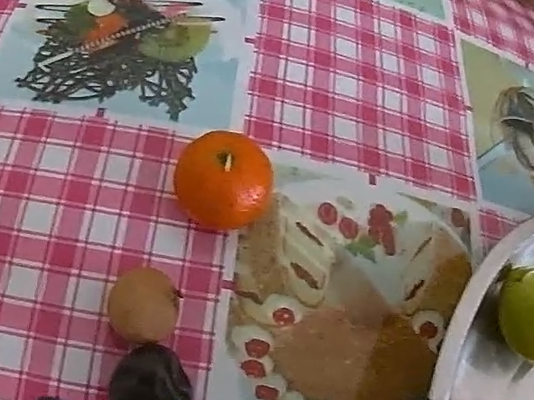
[request] which is narrower irl: the brown fruit @ 144,298 or the orange @ 225,171?
[reply] brown fruit
[request] Left or right: which way does the brown fruit @ 144,298 travel to reach the orange @ 225,171 in this shot?
[reply] right
[request] The location of the brown fruit @ 144,298: how do I move the dark cherry @ 149,389 there, using the camera's left/right, up/down and forward/back? Answer in cm. Use signs: + is right and up and forward.
[reply] [-0.3, +2.9, +0.8]
[request] In the image, does the dark cherry appear up or down from the orange @ 225,171?
[reply] down
